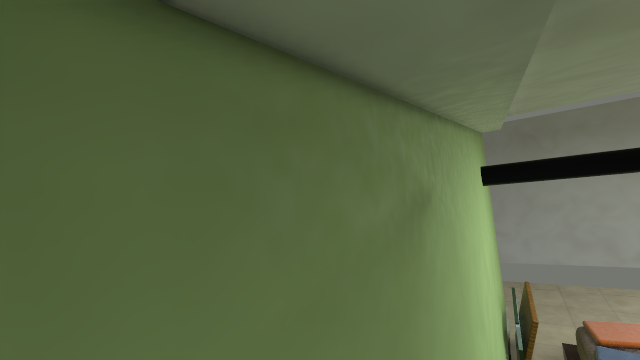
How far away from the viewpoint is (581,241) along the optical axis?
495.8cm

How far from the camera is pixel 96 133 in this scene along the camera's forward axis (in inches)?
5.40

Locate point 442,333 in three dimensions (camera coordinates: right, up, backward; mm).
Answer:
(293, -367, -680)

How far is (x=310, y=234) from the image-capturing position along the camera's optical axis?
0.275 meters

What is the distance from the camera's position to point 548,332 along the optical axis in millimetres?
3481

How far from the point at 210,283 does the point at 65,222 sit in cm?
8.4

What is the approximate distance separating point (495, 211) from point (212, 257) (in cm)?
646.3

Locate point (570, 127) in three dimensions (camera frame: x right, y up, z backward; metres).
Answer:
(4.264, 0.894, -4.851)

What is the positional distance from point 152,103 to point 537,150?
6.395m

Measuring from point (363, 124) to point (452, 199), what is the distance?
2.536 feet

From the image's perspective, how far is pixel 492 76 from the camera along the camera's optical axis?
527 millimetres

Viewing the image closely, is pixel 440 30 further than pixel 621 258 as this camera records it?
No

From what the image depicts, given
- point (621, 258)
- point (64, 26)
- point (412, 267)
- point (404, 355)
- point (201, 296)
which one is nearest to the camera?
point (64, 26)

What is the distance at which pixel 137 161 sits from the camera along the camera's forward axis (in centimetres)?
15.1

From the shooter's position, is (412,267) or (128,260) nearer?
(128,260)

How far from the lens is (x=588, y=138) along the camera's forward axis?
15.581 ft

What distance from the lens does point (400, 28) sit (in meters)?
0.263

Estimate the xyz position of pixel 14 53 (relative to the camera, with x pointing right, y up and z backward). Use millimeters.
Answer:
(-125, 52, -116)

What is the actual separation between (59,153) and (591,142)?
21.525 ft

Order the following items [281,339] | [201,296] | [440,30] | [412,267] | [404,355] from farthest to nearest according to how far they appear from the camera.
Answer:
[412,267]
[404,355]
[440,30]
[281,339]
[201,296]

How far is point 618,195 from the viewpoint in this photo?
4.644 meters

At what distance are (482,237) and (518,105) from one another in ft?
4.554

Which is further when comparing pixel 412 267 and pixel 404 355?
pixel 412 267
